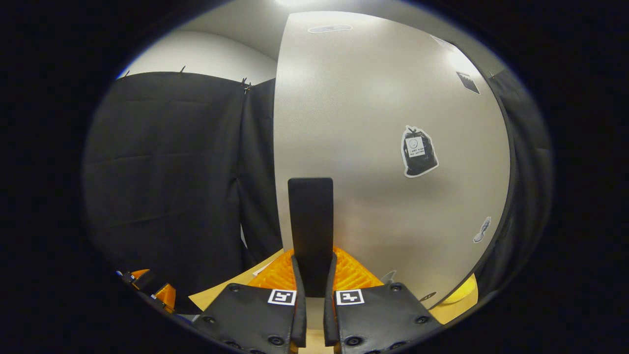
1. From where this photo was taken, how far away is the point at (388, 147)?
It's about 5 inches away.
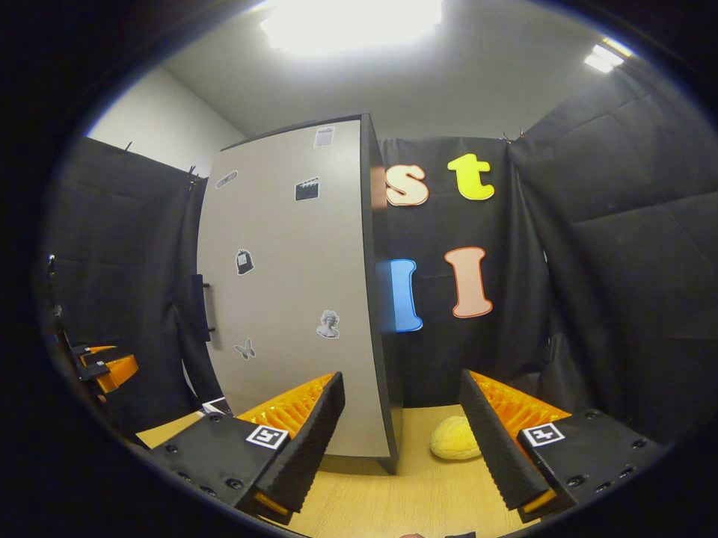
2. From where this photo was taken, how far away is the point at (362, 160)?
It's about 15 inches away.
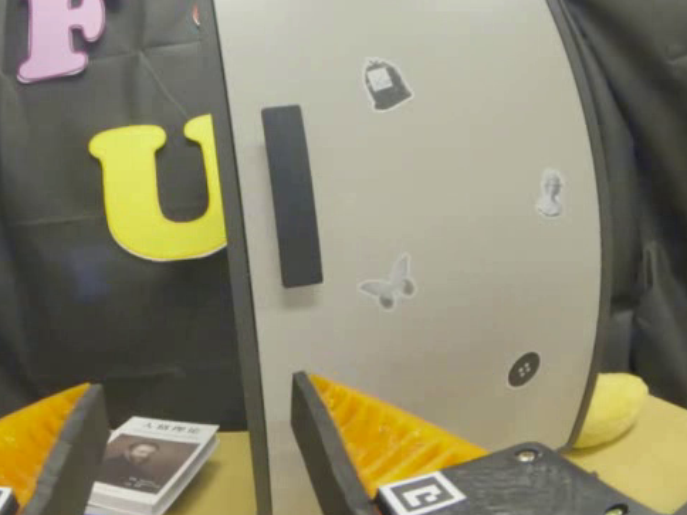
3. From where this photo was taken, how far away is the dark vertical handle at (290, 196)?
It's about 14 inches away.
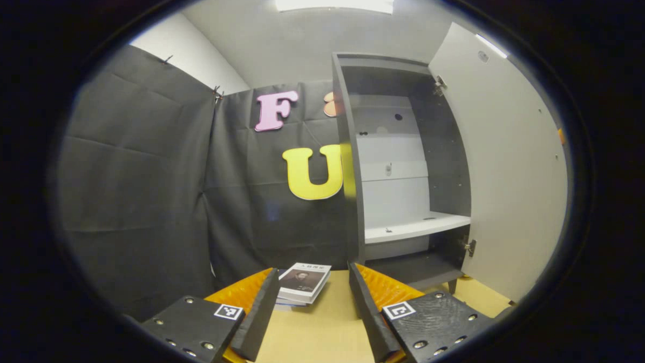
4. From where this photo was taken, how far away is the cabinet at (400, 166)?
It's about 27 inches away.
